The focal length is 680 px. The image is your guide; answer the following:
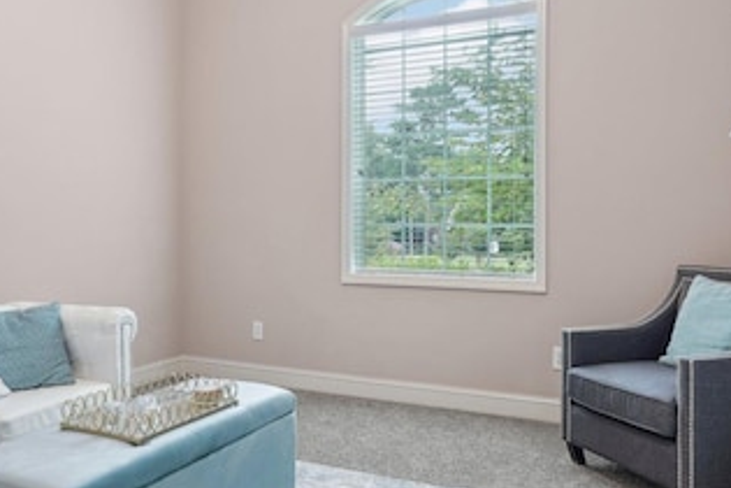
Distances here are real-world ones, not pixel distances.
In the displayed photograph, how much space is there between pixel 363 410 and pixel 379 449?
643mm

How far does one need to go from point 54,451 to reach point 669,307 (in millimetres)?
2749

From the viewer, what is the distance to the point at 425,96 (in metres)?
4.16

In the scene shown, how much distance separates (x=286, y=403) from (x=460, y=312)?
1767 mm

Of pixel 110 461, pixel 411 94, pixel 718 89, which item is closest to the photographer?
pixel 110 461

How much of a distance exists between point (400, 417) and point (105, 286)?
198cm

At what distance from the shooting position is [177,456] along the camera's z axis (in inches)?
76.3

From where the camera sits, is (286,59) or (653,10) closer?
(653,10)

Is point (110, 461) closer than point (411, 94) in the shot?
Yes

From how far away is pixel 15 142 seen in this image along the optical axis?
11.8ft

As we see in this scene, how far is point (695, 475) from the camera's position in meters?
2.57

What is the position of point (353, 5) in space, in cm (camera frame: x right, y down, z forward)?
(-8, -150, 423)

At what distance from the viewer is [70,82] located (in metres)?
3.90

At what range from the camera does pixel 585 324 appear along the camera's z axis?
374 centimetres

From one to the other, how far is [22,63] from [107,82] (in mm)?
609

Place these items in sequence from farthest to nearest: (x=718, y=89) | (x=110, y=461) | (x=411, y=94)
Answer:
(x=411, y=94), (x=718, y=89), (x=110, y=461)

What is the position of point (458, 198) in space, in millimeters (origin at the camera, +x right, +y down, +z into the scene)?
(548, -278, 4106)

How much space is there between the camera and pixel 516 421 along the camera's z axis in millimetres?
3817

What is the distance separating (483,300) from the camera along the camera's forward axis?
13.0ft

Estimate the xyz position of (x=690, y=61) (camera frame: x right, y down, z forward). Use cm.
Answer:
(163, -92, 347)

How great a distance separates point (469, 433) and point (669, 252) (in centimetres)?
139

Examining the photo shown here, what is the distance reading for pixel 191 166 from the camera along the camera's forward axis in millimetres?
4758

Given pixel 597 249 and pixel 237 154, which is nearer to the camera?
pixel 597 249
